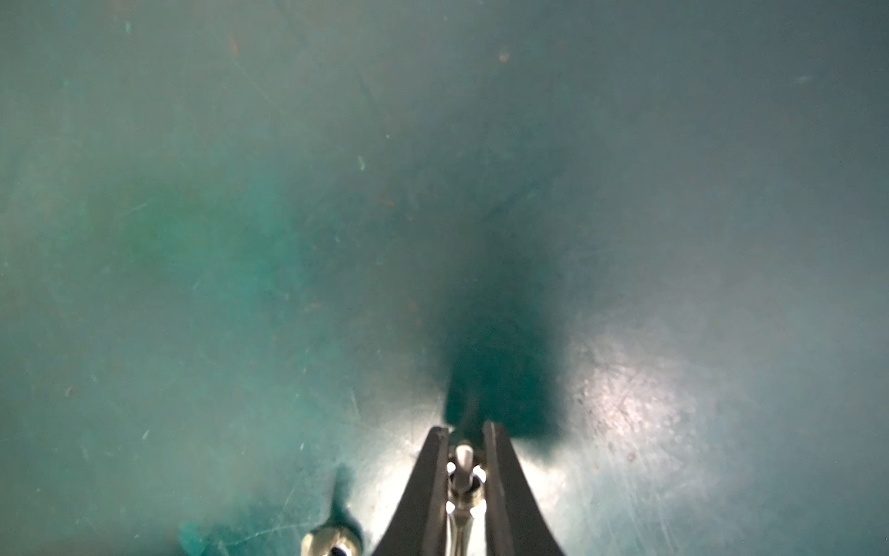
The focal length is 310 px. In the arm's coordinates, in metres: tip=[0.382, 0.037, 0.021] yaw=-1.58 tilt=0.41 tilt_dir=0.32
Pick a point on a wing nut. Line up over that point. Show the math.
Wing nut: pixel (463, 464)
Going straight down, the gripper lands at: (460, 456)
Offset right in the picture ≈ 0.001 m
Offset up in the picture ≈ -0.001 m
Picture right, in the arm's axes = (cos(yaw), sin(yaw)) = (cos(-1.58), sin(-1.58)) = (-0.009, -1.000)
Picture up, in the arm's axes = (-sin(yaw), cos(yaw)) = (1.000, -0.009)
Move = offset right * picture right + offset up * picture up = 0.001 * (-0.009, -1.000) + (-0.001) * (1.000, -0.009) = (-0.001, -0.001) m
Target = tip + move = (0.382, 0.037) + (-0.001, -0.001) = (0.381, 0.036) m
Distance to move = sqrt((-0.001)^2 + (-0.001)^2) = 0.001 m
Lined up already (within 0.02 m)? 0.001 < 0.02, so yes
